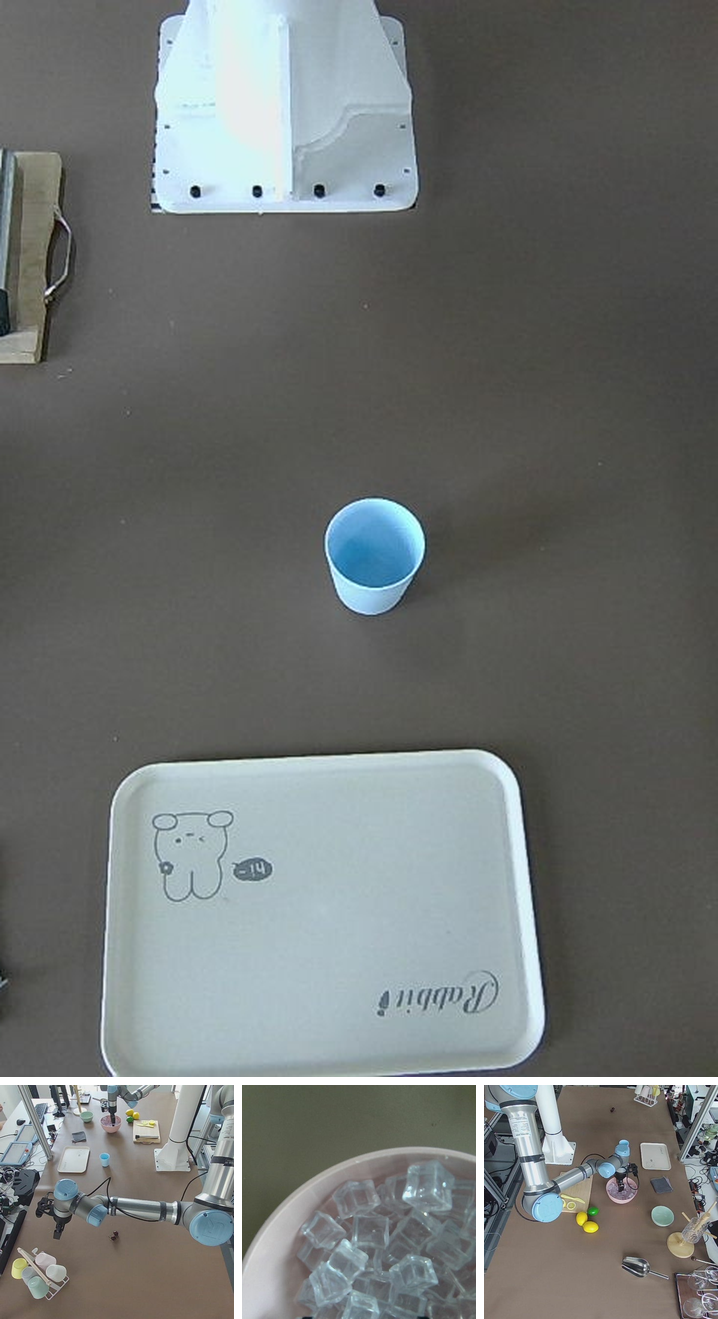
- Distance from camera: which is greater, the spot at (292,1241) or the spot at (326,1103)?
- The spot at (326,1103).
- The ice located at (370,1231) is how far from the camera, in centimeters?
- About 16.5 centimetres.
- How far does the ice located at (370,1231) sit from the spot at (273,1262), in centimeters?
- About 7.0 centimetres.
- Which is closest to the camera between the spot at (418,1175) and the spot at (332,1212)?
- The spot at (418,1175).
